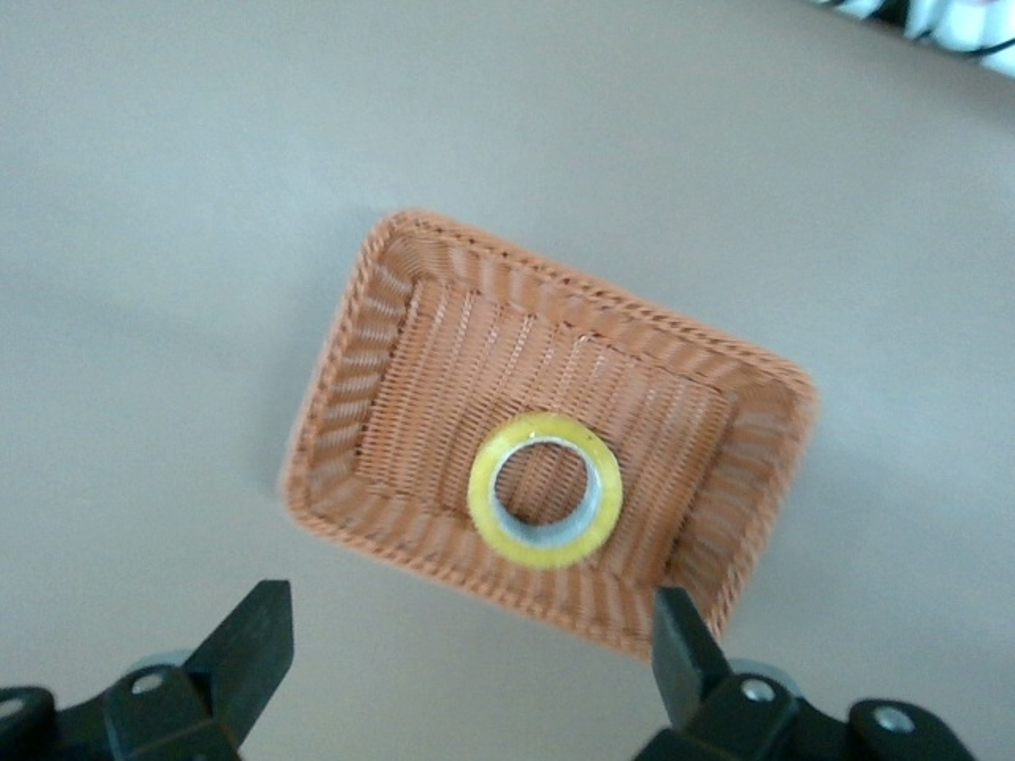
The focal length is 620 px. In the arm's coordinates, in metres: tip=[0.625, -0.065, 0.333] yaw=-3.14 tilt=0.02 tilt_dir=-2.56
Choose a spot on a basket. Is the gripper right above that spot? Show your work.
Basket: pixel (341, 428)
Going straight down, the gripper lands at: (493, 437)
Offset right in the picture ≈ -0.117 m
Offset up in the picture ≈ 0.008 m
Picture right, in the arm's axes = (cos(yaw), sin(yaw)) = (cos(-3.14), sin(-3.14)) = (-1.000, -0.002)
Picture up, in the arm's axes = (-sin(yaw), cos(yaw)) = (0.002, -1.000)
Move = offset right * picture right + offset up * picture up = -0.117 * (-1.000, -0.002) + 0.008 * (0.002, -1.000) = (0.117, -0.008) m
Target = tip + move = (0.625, -0.065) + (0.117, -0.008) = (0.742, -0.073) m
Distance to move = sqrt(0.117^2 + (-0.008)^2) = 0.117 m
Lined up (within 0.02 m)? 0.117 >= 0.02, so no
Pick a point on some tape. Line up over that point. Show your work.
Tape: pixel (544, 489)
Going straight down, the gripper lands at: (493, 437)
Offset right in the picture ≈ 0.041 m
Offset up in the picture ≈ -0.048 m
Picture right, in the arm's axes = (cos(yaw), sin(yaw)) = (cos(-3.14), sin(-3.14)) = (-1.000, -0.002)
Picture up, in the arm's axes = (-sin(yaw), cos(yaw)) = (0.002, -1.000)
Move = offset right * picture right + offset up * picture up = 0.041 * (-1.000, -0.002) + (-0.048) * (0.002, -1.000) = (-0.041, 0.048) m
Target = tip + move = (0.625, -0.065) + (-0.041, 0.048) = (0.584, -0.017) m
Distance to move = sqrt((-0.041)^2 + 0.048^2) = 0.063 m
Lined up already (within 0.02 m)? 0.063 >= 0.02, so no
